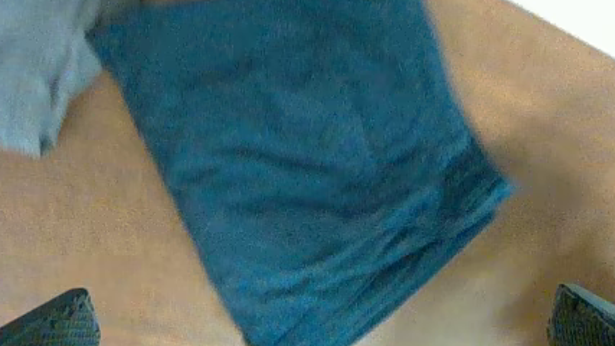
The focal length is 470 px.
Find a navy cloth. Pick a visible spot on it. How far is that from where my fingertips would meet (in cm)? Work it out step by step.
Where the fingertips would meet: at (321, 312), depth: about 9.5 cm
Navy cloth: at (336, 186), depth: about 42.2 cm
Forward = object depth - fingertip depth = 42.2 - 9.5 = 32.7 cm
Right of the fingertips: about 1.0 cm
Down from the fingertips: about 0.2 cm
Total distance = sqrt(forward^2 + right^2 + down^2) = sqrt(32.7^2 + 1.0^2 + 0.2^2) = 32.7 cm
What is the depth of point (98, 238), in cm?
36.2
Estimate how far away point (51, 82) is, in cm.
33.3
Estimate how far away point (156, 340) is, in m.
0.370
